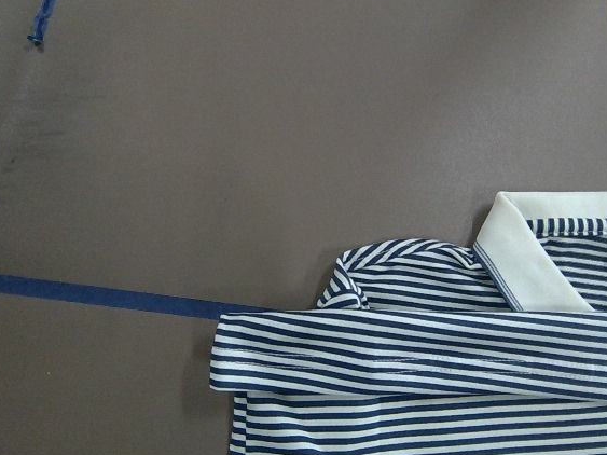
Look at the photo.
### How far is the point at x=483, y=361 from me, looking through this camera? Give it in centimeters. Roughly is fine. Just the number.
27

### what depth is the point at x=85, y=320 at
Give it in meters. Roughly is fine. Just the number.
0.28

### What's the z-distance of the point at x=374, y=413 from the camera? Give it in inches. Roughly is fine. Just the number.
10

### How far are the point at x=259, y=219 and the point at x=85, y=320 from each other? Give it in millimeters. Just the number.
110

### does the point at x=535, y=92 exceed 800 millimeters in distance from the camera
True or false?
False.

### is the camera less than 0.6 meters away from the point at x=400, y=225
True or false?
True.

